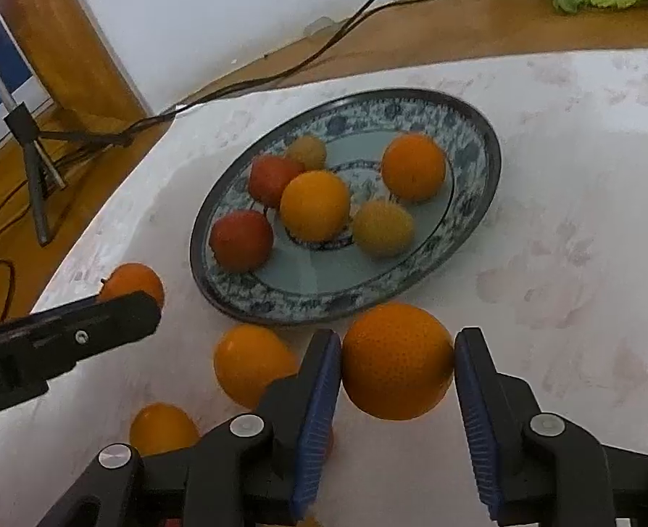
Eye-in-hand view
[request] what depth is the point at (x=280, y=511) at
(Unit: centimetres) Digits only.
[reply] 7.1
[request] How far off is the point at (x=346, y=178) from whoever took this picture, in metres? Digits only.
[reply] 0.253
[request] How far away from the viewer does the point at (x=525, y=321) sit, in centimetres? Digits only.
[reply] 16.0
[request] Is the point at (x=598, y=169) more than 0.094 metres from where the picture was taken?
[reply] Yes
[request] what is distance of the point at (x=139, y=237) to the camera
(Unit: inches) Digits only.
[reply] 12.6
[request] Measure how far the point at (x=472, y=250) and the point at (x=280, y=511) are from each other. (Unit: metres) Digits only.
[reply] 0.150
